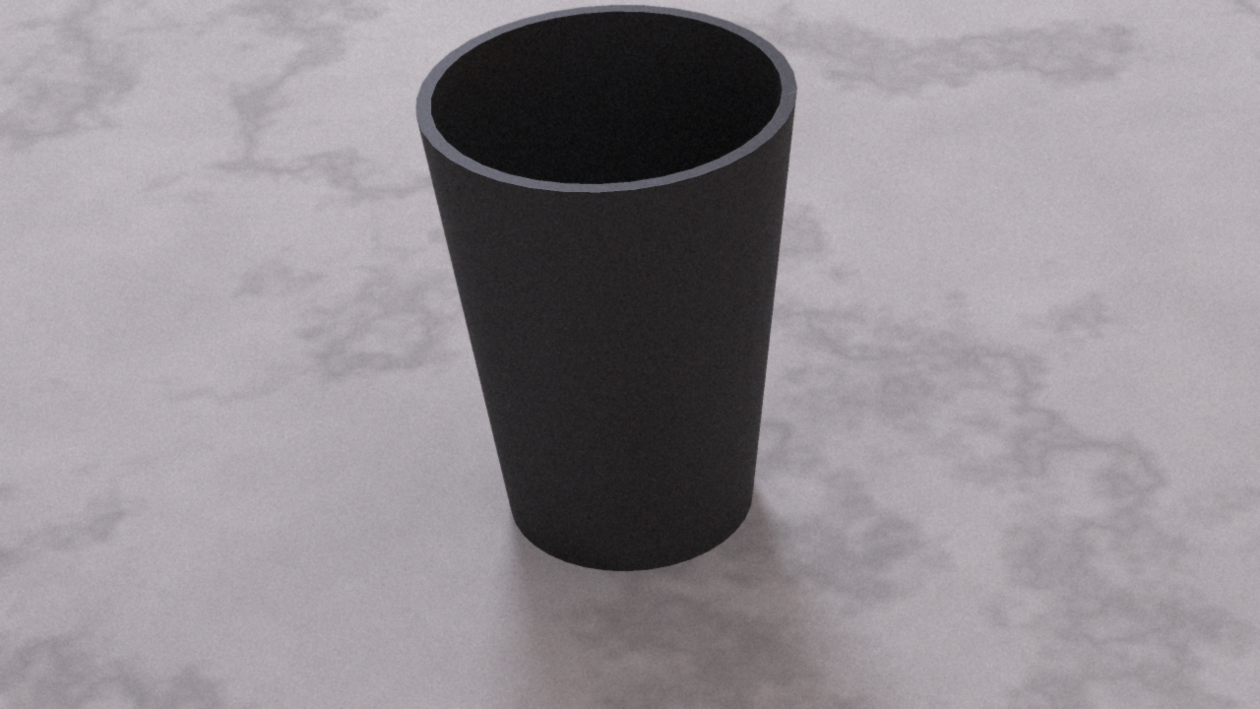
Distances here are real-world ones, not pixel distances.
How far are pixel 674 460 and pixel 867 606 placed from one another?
5.1 centimetres

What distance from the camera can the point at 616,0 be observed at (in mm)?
818

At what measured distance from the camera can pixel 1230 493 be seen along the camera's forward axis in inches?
24.09

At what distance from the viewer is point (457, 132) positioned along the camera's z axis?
1.914 feet

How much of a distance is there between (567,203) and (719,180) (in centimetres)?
3.0

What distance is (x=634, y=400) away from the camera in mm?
569

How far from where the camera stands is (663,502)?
58.9cm

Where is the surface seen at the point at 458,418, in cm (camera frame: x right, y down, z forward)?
(-4.0, 1.5, 65.0)

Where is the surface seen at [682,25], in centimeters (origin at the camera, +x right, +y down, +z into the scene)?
(1.1, -6.9, 59.2)

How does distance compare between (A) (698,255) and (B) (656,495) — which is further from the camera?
(B) (656,495)

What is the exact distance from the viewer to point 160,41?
811 mm

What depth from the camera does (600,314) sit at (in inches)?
21.81

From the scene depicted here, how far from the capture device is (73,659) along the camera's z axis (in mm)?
586

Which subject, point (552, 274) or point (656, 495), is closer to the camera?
point (552, 274)

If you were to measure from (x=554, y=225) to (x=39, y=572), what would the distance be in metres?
0.151

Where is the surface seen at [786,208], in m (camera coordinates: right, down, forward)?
(0.040, -0.037, 0.719)

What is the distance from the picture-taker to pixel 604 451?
57.8 cm

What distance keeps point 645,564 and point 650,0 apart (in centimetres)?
26.3

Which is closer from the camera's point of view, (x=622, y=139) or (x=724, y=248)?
(x=724, y=248)

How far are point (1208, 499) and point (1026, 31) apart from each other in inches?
8.56

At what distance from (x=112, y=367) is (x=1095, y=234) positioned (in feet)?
0.796
